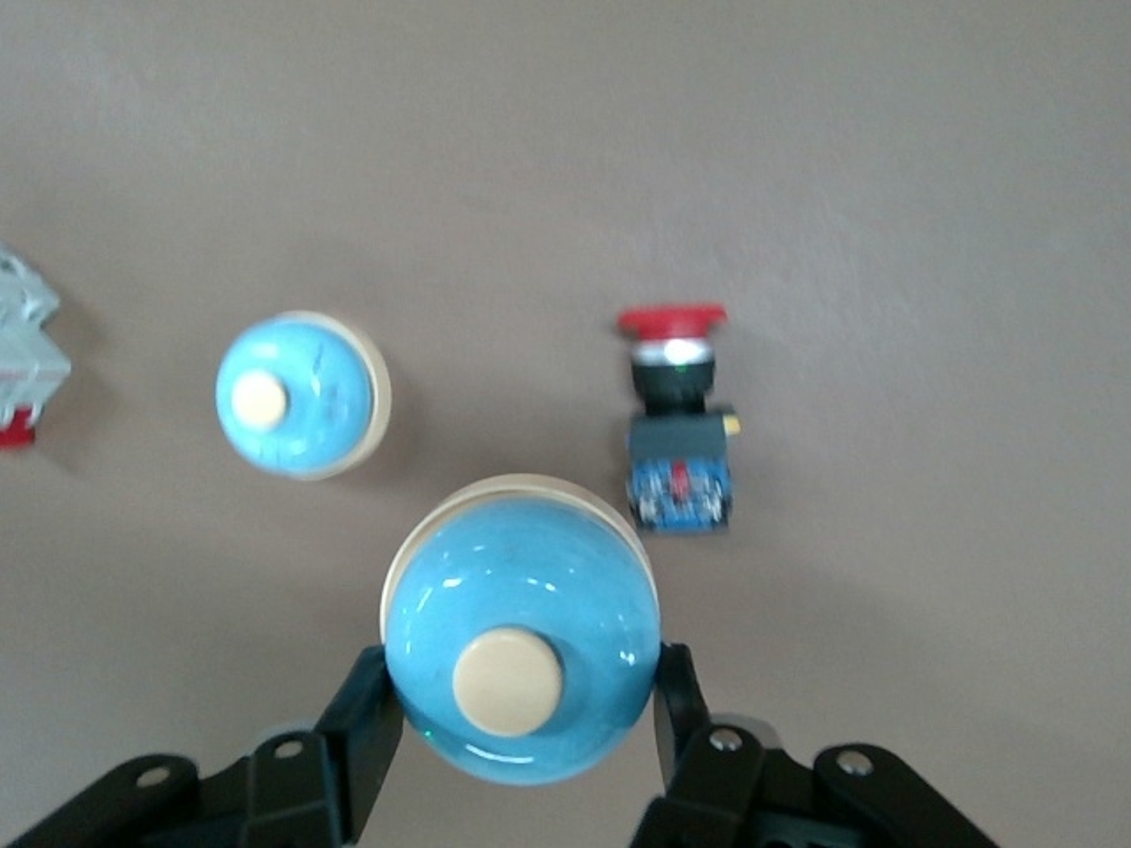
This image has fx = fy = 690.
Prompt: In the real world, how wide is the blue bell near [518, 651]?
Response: The blue bell near [518, 651]: about 5.6 cm.

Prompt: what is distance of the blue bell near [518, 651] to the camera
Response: It's about 12.0 cm away.

